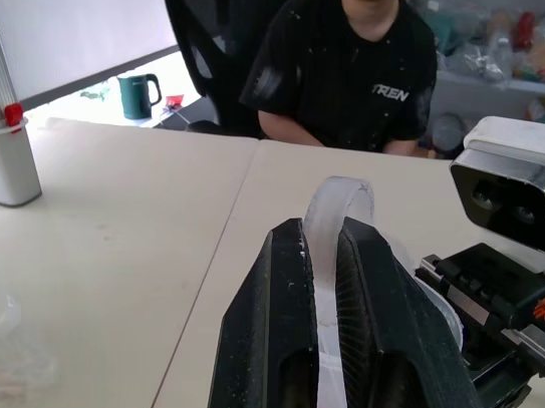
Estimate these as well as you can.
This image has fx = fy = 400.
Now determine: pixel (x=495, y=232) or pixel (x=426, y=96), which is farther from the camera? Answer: pixel (x=426, y=96)
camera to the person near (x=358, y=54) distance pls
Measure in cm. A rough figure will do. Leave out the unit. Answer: 90
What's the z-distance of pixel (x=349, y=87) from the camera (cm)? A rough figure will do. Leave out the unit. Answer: 94
